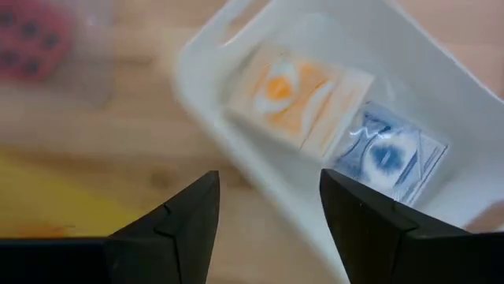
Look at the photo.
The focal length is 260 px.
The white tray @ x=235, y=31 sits 11 centimeters from the gripper's fingertips.
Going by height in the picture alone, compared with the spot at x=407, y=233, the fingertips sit higher.
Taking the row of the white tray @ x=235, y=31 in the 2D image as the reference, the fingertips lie below it.
